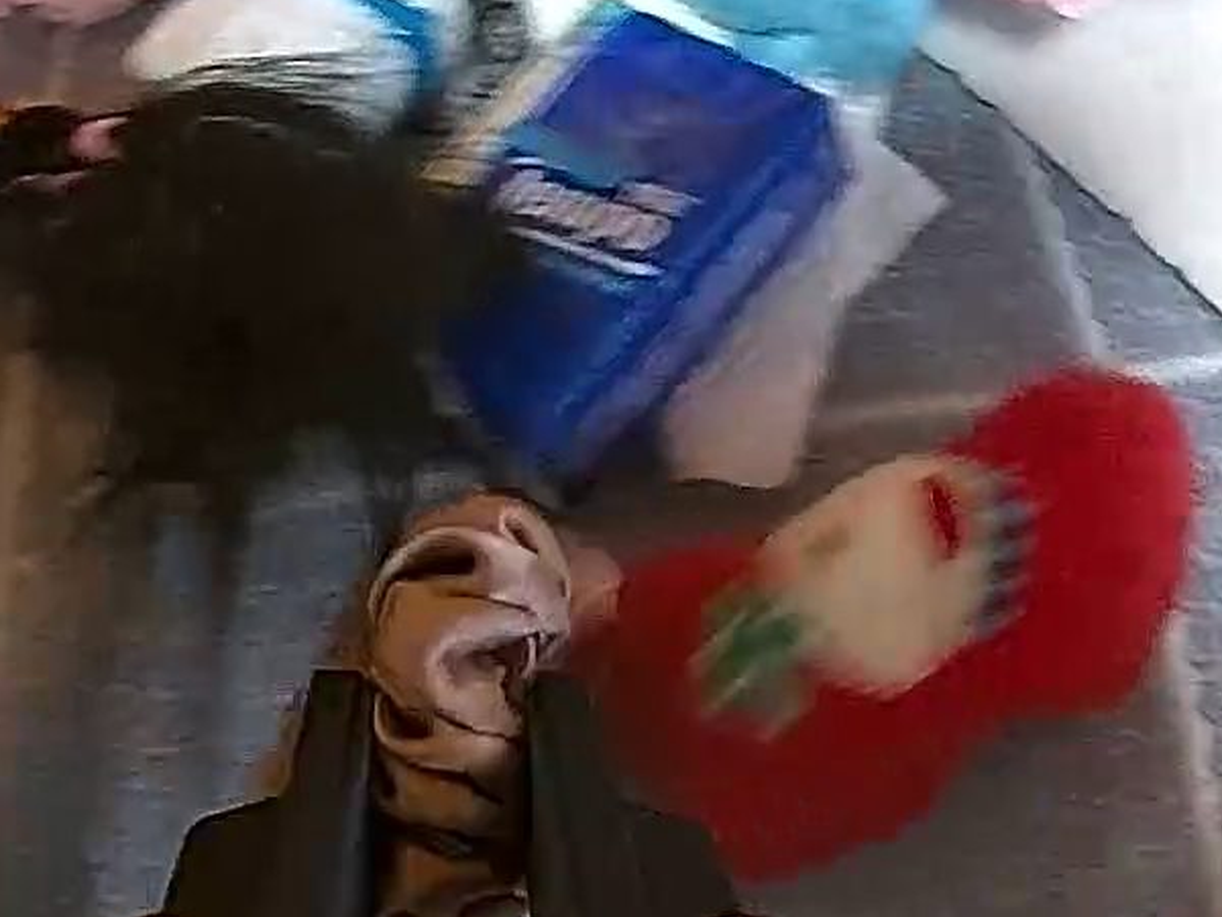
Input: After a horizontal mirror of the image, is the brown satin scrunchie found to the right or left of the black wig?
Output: Left.
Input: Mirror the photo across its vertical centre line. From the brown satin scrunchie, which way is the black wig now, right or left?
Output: Right.
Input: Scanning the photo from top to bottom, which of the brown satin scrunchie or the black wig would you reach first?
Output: The black wig.
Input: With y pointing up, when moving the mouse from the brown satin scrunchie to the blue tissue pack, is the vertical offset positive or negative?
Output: Positive.
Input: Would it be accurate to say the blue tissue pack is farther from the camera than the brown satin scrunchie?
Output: Yes.
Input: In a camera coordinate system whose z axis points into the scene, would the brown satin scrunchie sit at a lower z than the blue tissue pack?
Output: Yes.
